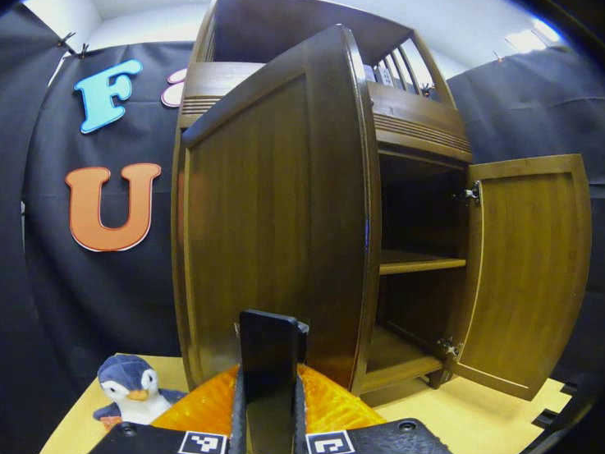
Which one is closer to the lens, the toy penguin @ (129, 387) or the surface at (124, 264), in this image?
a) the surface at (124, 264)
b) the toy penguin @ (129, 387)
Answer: b)
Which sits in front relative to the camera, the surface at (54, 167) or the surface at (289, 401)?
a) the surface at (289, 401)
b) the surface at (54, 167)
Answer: a)
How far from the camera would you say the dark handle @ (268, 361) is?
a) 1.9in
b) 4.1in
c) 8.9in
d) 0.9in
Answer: b)
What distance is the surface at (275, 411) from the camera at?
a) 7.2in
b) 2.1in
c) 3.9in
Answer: c)
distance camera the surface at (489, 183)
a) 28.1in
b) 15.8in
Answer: b)
